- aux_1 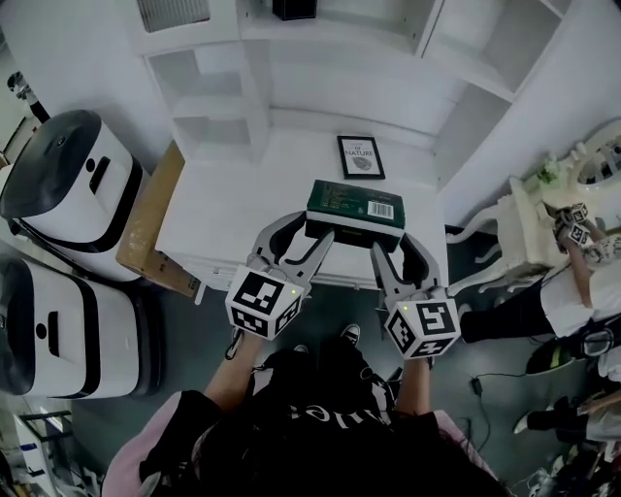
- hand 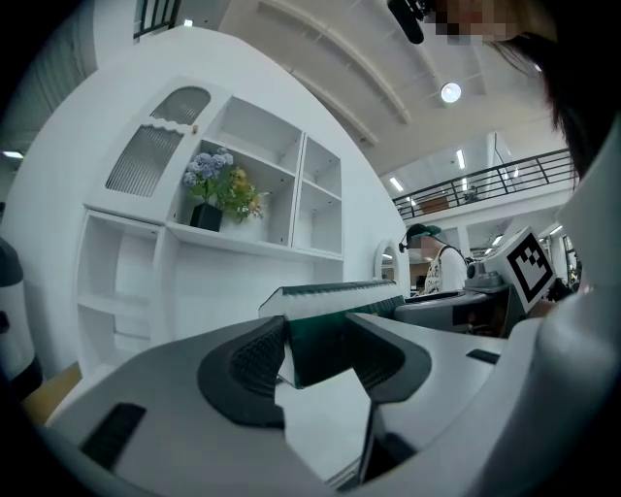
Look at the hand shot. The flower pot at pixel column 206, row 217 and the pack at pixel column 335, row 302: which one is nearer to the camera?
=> the pack
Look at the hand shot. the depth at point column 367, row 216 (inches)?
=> 53.9 inches
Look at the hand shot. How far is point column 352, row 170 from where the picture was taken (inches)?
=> 53.7 inches
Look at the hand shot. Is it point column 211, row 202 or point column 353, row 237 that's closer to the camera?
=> point column 211, row 202
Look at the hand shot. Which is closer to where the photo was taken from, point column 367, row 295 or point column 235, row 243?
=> point column 367, row 295
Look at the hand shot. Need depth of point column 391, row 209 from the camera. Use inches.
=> 74.3 inches
